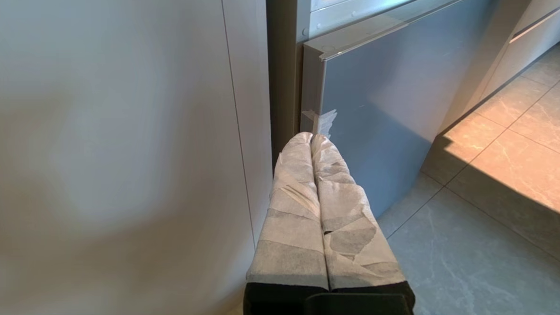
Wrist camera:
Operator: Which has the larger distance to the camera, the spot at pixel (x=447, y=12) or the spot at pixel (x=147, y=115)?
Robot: the spot at pixel (x=447, y=12)
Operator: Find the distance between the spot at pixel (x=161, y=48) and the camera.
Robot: 36.2 centimetres
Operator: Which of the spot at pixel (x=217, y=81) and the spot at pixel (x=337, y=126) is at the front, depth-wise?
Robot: the spot at pixel (x=217, y=81)
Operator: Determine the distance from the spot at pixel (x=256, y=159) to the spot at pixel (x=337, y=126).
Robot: 16.7 centimetres
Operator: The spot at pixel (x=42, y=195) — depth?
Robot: 36.2 centimetres
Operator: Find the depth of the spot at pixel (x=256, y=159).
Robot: 61.0 centimetres
